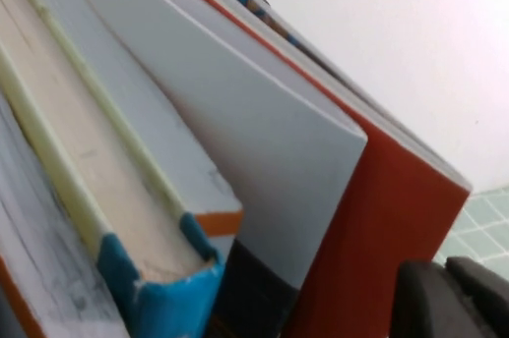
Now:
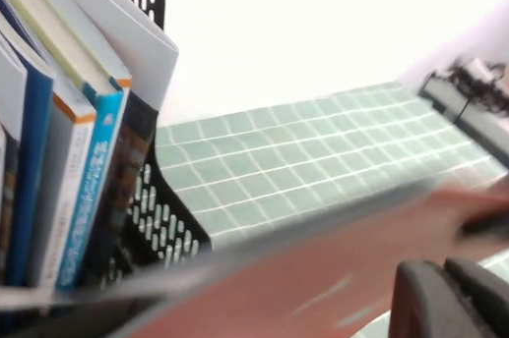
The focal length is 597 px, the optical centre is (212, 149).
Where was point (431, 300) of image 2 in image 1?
on the gripper
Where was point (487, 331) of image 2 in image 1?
on the gripper
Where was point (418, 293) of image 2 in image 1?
on the gripper
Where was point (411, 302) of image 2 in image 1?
on the gripper
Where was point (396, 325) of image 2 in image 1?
on the gripper
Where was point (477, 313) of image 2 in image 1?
on the gripper
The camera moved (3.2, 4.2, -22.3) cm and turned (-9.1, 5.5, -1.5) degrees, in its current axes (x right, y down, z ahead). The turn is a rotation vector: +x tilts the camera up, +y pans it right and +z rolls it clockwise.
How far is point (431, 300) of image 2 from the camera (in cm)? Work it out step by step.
Match in image 1: it moves with the camera, so can't triangulate
Depth ≈ 9.5 cm
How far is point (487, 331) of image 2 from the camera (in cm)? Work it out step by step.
Match in image 1: it moves with the camera, so can't triangulate
Depth ≈ 8.6 cm
